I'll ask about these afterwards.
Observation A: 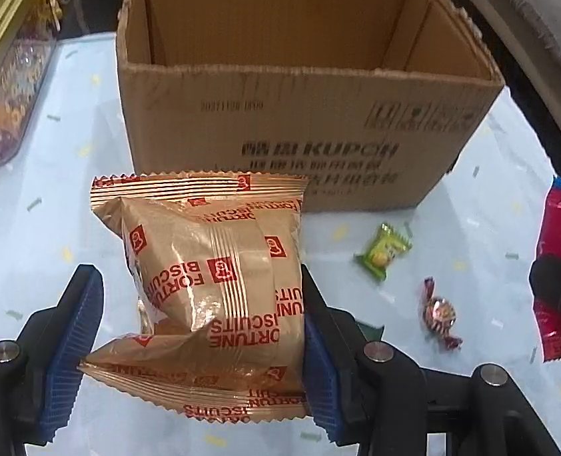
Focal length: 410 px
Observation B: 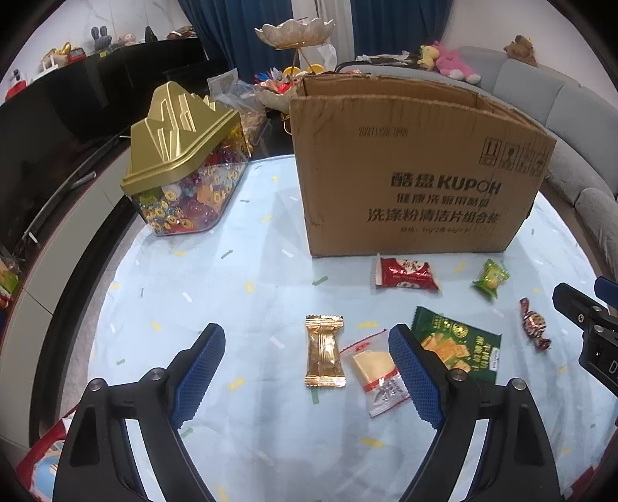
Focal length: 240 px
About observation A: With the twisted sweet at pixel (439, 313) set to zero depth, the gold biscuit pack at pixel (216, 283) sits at -20 cm.
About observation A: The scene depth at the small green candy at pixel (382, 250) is 31 cm.
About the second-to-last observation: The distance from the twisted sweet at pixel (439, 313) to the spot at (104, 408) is 24 cm.
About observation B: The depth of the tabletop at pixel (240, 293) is 22 cm.
